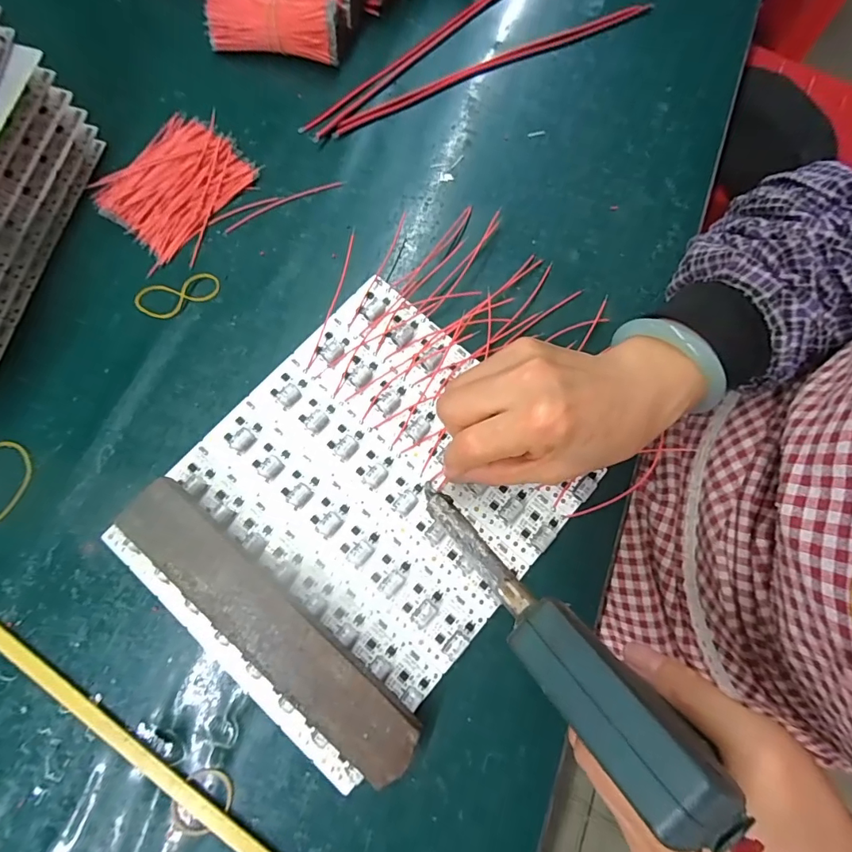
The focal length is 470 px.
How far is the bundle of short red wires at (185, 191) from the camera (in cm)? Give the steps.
Endpoints: (125, 229), (227, 137)
True size ≈ 10.0 cm
Size in pixels = √((227 - 125)² + (229 - 137)²) = 137 px
Distance from the camera = focal length · true size / size in pixels = 470 · 10.0 / 137 = 34.3 cm
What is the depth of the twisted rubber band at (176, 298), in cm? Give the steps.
Endpoints: (134, 307), (221, 285)
True size ≈ 6.1 cm
Size in pixels = √((221 - 134)² + (307 - 285)²) = 90 px
Distance from the camera = focal length · true size / size in pixels = 470 · 6.1 / 90 = 31.9 cm
